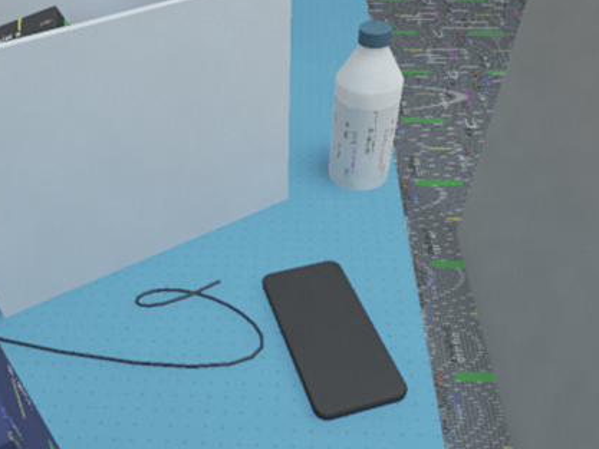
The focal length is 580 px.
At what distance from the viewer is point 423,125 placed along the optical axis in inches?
78.21

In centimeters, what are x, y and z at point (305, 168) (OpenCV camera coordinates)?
(0.5, -6.1, 66.2)

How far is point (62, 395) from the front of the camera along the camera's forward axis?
1.397ft

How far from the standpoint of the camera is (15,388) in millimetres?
262

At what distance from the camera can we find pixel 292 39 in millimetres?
915

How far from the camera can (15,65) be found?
0.386m

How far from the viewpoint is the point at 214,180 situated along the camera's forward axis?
0.544 m

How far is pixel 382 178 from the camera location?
637mm

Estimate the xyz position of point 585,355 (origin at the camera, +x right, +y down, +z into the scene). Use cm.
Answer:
(41.8, 19.4, 86.3)

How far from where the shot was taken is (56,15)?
46.1cm

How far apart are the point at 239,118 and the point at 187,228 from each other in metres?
0.117

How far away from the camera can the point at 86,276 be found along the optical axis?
514 millimetres

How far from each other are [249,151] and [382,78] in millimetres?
140

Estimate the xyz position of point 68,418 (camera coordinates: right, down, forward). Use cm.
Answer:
(-17.5, 14.6, 41.1)
